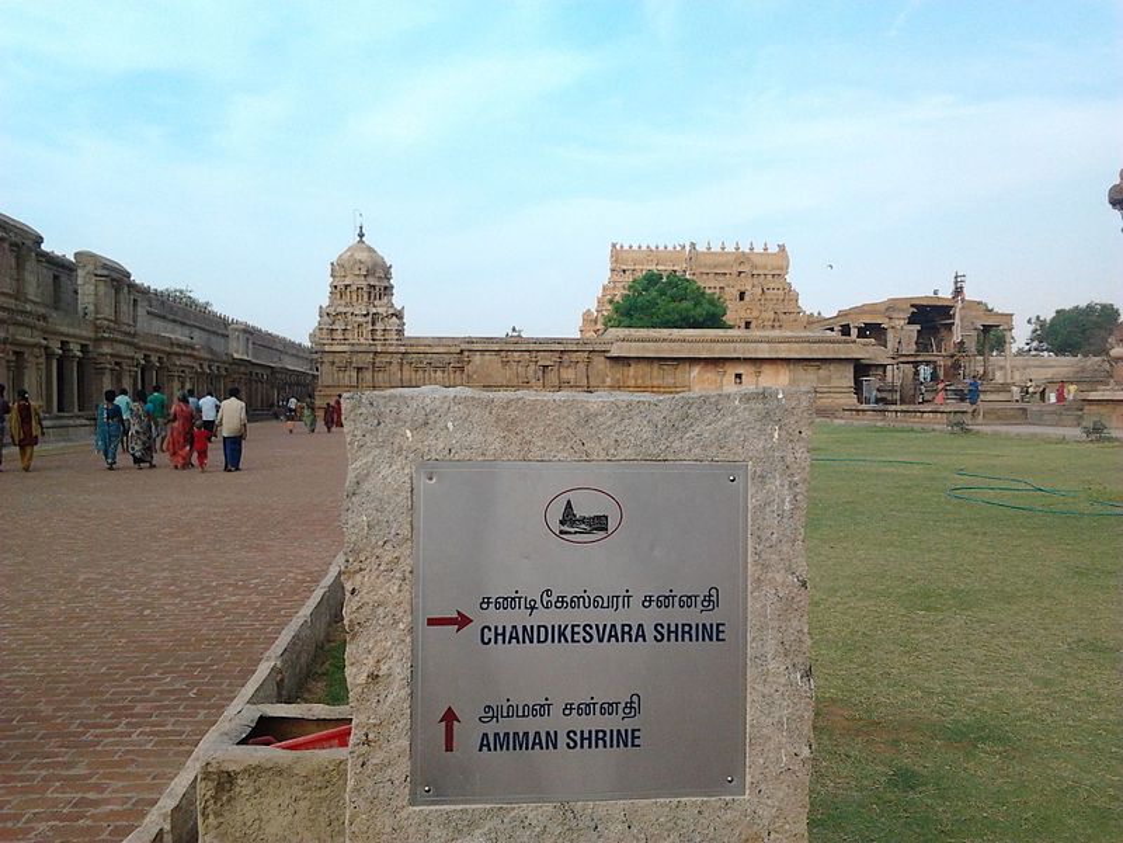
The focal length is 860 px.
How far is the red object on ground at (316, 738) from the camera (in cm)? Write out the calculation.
Endpoints: (270, 746), (351, 725)
Actual size ≈ 30.3 cm
Size in pixels = √((351 - 270)² + (746 - 725)²) = 84 px
Depth = focal length × actual size / size in pixels = 860 × 30.3 / 84 = 310.2 cm
